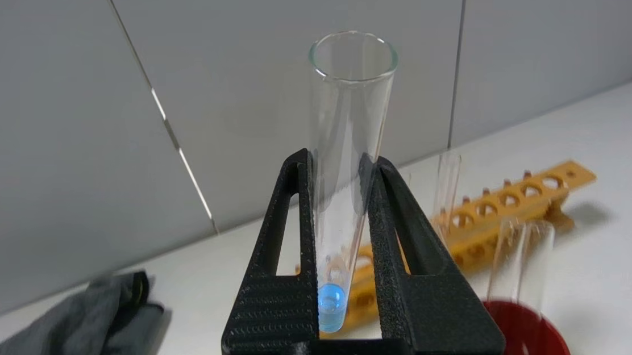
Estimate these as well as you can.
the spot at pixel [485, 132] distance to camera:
63 centimetres
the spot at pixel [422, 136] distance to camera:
58 centimetres
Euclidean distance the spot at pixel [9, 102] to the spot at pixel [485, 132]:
66 centimetres
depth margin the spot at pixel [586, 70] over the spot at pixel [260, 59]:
20 centimetres
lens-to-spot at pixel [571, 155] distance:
56 centimetres
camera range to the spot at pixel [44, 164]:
41 centimetres
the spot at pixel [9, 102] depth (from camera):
36 centimetres
